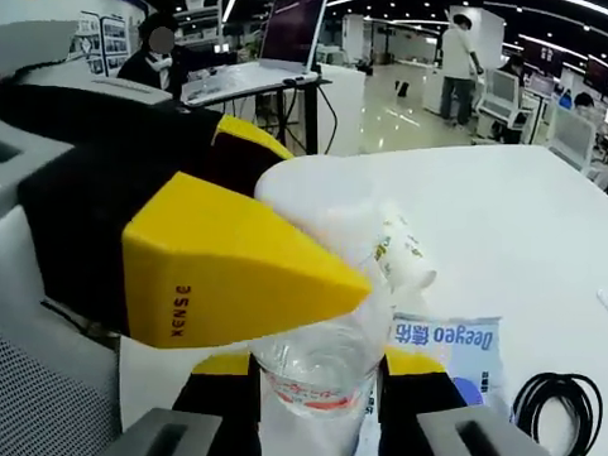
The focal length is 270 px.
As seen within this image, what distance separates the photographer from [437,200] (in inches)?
14.40

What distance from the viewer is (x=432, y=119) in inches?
128.11

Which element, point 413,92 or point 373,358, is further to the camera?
point 413,92

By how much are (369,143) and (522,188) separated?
2.266 metres

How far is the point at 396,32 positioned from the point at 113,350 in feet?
21.040

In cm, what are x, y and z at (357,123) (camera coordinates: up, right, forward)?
(81.8, 40.3, 193.6)

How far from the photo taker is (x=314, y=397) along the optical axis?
0.085m

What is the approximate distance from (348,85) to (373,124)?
4.685 ft

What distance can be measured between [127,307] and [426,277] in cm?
21.5

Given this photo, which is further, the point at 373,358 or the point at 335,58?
the point at 335,58

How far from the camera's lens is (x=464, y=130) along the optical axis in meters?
2.892

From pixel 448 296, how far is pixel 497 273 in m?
0.083

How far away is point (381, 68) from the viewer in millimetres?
4729

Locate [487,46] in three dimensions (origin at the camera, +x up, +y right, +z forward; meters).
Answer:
(3.553, 3.418, 3.295)

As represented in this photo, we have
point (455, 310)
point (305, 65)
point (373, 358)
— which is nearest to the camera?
point (373, 358)

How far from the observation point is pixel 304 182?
66mm

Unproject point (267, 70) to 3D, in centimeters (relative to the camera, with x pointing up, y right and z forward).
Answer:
(37.9, -9.2, 55.8)

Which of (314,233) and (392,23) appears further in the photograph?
(392,23)

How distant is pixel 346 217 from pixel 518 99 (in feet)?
9.570

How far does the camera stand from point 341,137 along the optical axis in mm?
1961

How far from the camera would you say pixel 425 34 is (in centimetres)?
411.1

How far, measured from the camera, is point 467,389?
14.9 cm

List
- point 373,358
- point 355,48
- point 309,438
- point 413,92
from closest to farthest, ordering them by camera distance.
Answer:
point 373,358 < point 309,438 < point 413,92 < point 355,48
